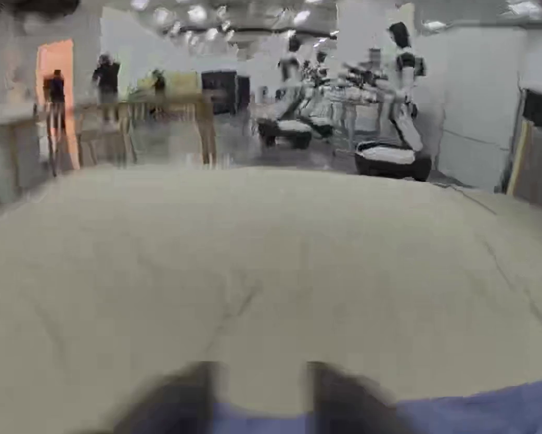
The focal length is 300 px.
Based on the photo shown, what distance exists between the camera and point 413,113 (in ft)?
8.088

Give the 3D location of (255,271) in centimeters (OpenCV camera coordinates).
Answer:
(-2.6, 8.8, 47.2)

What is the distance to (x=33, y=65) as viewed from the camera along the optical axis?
197.58 inches

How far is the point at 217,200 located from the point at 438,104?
3376 mm

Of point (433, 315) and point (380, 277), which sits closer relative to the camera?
point (433, 315)

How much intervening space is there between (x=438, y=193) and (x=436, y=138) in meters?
2.669

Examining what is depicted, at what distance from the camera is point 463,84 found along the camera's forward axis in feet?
8.524

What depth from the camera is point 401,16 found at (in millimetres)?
3018

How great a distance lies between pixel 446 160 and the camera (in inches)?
118.94

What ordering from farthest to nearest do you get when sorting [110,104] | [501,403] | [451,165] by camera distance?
[451,165], [110,104], [501,403]

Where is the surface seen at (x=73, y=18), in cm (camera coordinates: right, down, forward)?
(-440.1, -462.2, 475.1)

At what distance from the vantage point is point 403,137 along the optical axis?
253.3cm

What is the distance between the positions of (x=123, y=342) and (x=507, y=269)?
2.448 feet

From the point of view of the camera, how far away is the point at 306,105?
4.884m

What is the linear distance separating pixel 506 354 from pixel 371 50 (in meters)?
6.113

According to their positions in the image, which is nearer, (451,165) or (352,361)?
(352,361)

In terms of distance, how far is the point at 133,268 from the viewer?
452mm

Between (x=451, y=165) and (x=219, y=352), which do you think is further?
(x=451, y=165)

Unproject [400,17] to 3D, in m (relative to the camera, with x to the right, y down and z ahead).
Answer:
(1.662, -2.592, 3.039)

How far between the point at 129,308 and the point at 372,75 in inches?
96.83

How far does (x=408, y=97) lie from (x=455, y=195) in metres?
1.617

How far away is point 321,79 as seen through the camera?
3603mm

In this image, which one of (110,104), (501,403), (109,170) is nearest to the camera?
(501,403)
